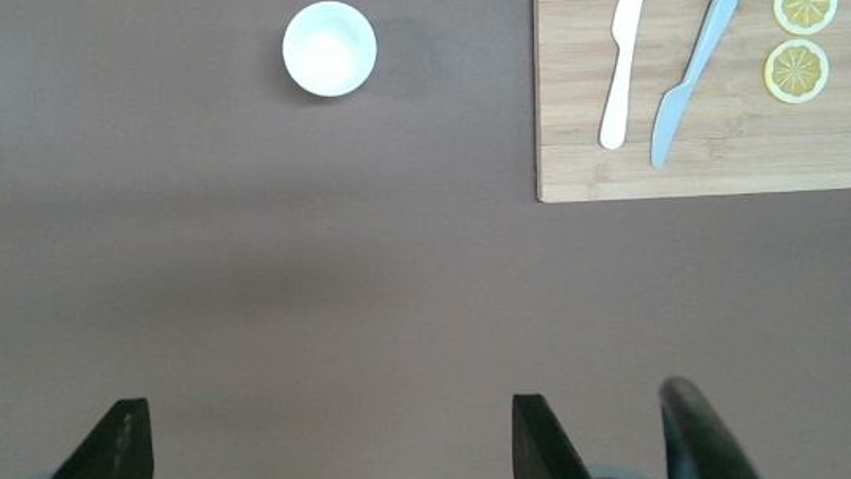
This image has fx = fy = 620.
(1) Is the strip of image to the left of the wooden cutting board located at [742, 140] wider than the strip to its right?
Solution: yes
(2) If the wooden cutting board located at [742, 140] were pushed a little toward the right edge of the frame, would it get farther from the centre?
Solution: yes
